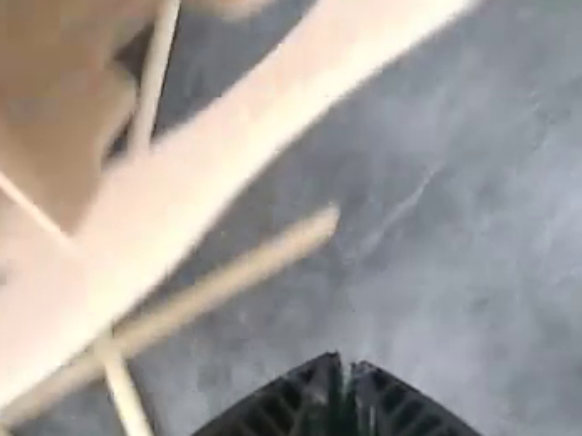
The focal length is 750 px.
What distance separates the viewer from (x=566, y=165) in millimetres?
222

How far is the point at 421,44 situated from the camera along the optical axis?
229 mm

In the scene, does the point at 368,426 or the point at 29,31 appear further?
the point at 29,31

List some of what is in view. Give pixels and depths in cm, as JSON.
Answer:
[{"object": "chopstick", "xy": [183, 299], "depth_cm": 22.1}]

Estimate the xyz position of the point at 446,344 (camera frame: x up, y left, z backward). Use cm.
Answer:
(-3.7, -4.5, -21.7)

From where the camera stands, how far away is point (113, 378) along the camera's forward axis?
21.9cm

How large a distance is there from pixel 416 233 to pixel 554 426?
0.230 feet

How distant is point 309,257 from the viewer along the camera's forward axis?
222mm

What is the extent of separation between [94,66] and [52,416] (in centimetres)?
10.1

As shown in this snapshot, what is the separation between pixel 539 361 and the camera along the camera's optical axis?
0.706 ft

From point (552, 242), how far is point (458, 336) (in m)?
0.04

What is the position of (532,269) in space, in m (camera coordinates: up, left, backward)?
(-0.015, -0.072, -0.219)

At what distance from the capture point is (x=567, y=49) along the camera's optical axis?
226mm

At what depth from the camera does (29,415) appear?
8.67 inches

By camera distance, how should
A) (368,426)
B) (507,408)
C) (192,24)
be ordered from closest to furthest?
(368,426)
(507,408)
(192,24)

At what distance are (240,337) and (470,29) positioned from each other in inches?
4.53

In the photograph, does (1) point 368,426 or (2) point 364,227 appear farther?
(2) point 364,227

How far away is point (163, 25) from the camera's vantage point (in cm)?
23.6
